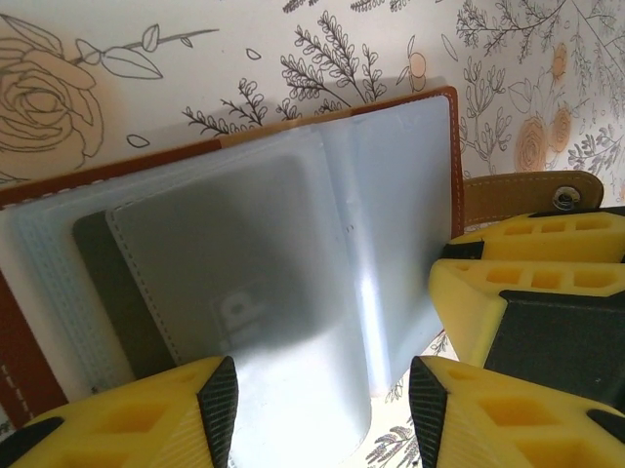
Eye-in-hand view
1. In this image, is the metal snap near [564, 199] over 10 cm away from the camera?
yes
2. Taking the dark credit card near [113, 282] as the reference, how far behind it is the surface at [593, 123] in depth? (Unit: cm)
17.9 cm
3. What's the camera's distance to the surface at [104, 195]? (Unit: cm)
7.7 cm
4. Depth-wise, which is further back, the surface at [363, 311] or the surface at [245, 59]?
the surface at [363, 311]
5. Find the real distance, not the image one, between the surface at [104, 195] and the metal snap near [564, 199]. (Unit: cm)
16.4 cm
